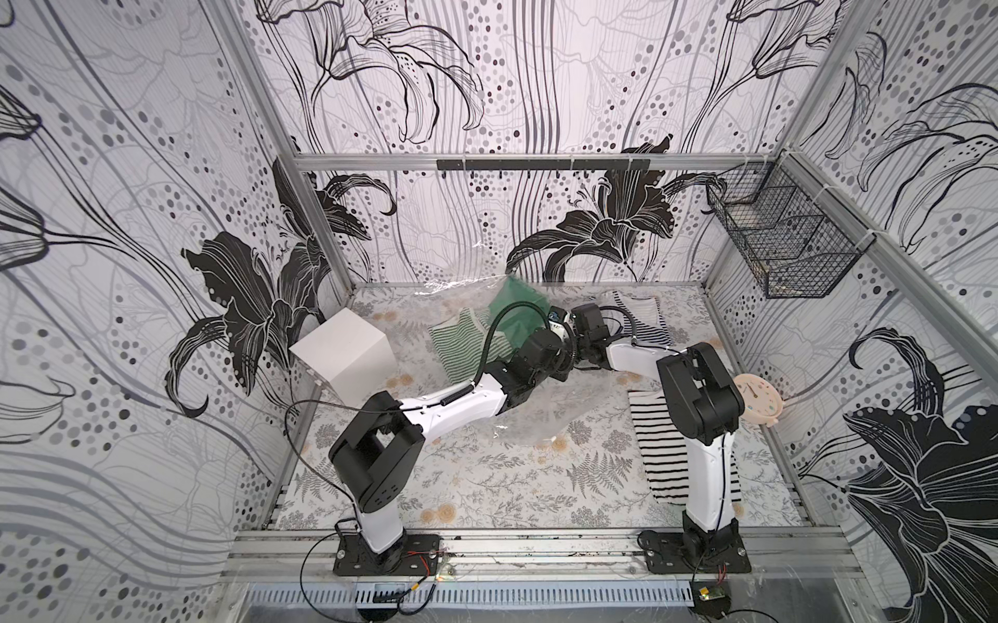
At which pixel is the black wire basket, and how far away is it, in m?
(793, 227), 0.910 m
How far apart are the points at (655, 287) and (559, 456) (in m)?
0.65
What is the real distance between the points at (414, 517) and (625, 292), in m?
0.87
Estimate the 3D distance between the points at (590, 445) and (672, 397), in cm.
36.8
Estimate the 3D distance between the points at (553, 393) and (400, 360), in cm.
42.6
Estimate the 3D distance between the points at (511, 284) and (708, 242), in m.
0.61
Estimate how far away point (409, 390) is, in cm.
98.6
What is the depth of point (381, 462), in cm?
46.0
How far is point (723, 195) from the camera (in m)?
1.03
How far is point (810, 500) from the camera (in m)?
0.86
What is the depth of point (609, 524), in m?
0.79
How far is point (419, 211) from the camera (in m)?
1.06
